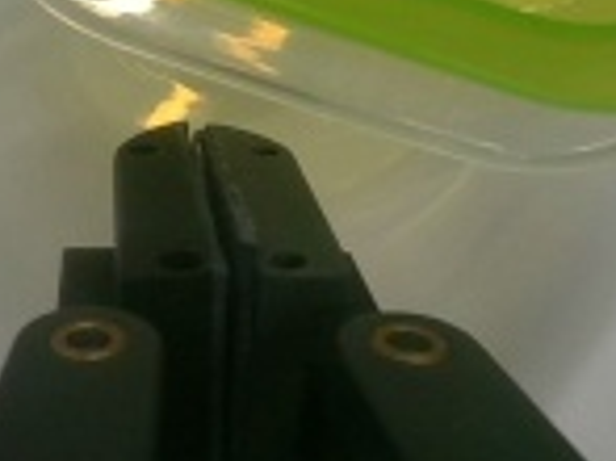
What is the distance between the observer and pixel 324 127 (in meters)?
0.13

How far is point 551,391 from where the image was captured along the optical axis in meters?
0.14

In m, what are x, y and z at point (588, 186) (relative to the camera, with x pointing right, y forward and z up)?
(0.043, 0.153, 0.007)

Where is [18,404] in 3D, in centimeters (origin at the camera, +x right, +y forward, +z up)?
(-2.2, 6.7, -1.3)

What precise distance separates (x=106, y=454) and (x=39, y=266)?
62 mm

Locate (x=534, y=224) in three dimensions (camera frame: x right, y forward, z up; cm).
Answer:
(3.3, 14.8, 0.1)

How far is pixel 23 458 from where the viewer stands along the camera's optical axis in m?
0.06

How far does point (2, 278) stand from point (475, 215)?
0.07m

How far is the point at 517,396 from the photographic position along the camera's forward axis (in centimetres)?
7.5

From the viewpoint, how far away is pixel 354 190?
0.442ft

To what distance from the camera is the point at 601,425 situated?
0.14 meters

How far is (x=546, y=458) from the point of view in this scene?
6.8cm

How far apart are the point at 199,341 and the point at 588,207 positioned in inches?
3.41

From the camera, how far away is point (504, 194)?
14.8 centimetres

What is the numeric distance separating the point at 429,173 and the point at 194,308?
0.212 ft

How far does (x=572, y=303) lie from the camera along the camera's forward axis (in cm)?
14.4
